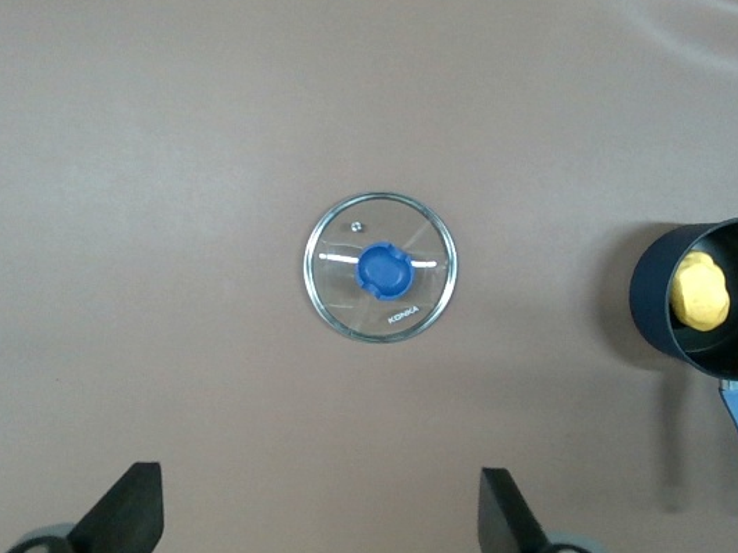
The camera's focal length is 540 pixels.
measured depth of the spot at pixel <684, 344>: 618 mm.
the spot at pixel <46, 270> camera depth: 591 mm.
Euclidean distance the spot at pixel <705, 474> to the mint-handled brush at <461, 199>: No mint-handled brush in view.
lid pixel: <380, 265>
